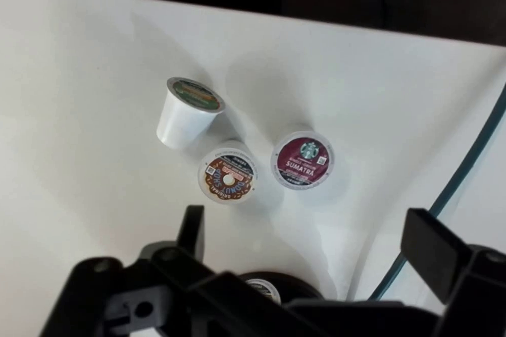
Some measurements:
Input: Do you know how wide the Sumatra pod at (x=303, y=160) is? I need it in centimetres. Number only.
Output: 5
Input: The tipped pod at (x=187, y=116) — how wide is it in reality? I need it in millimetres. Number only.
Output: 41
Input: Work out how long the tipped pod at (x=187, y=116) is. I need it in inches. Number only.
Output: 2
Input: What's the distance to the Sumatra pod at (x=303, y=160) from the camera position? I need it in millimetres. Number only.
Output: 294
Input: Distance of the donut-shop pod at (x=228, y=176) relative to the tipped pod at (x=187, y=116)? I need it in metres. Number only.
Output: 0.06
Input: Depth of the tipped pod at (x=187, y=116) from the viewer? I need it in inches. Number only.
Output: 11
